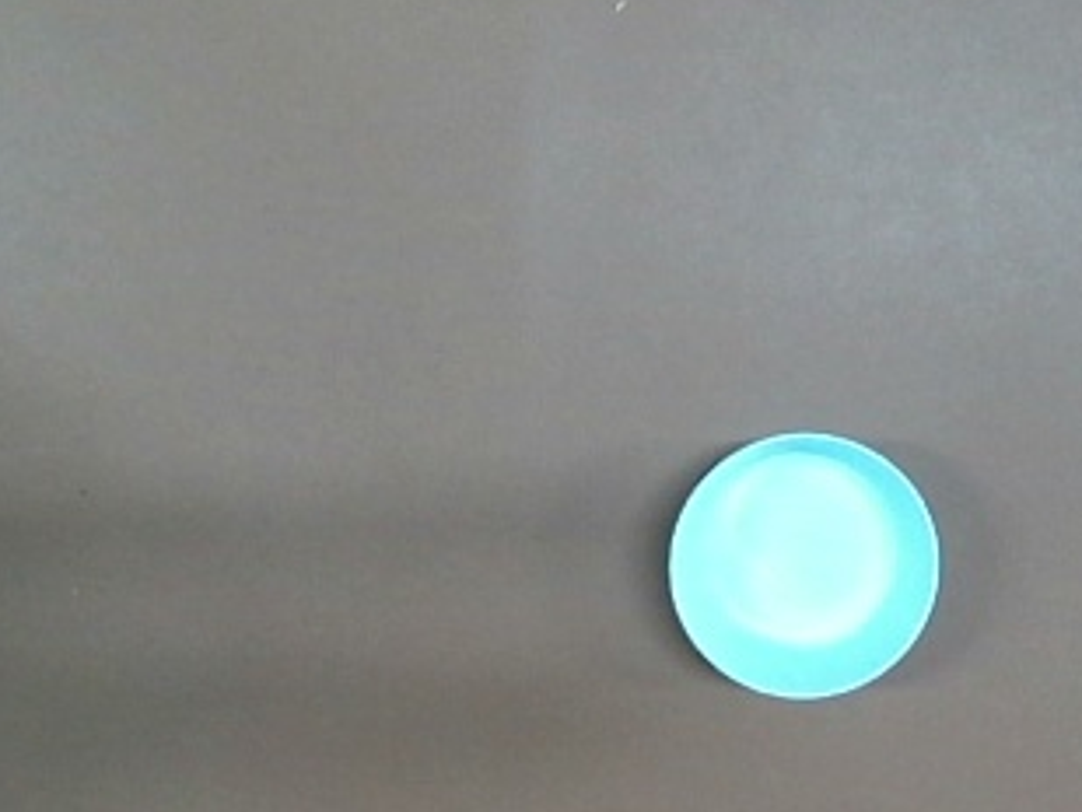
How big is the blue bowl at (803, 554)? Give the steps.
Physical size ≈ 12.0 cm
Opposite edges: (670, 567), (936, 567)
Size in the image = 936 − 670 = 266 px
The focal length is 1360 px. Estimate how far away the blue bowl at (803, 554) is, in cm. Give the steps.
Distance from the camera = focal length × physical size / size in the image = 1360 × 12.0 / 266 = 61.4 cm
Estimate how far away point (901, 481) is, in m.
0.605
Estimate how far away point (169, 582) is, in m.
0.642
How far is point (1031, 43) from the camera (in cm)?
60.2
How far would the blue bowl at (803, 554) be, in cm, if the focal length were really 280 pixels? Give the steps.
Distance from the camera = focal length × physical size / size in the image = 280 × 12.0 / 266 = 12.6 cm
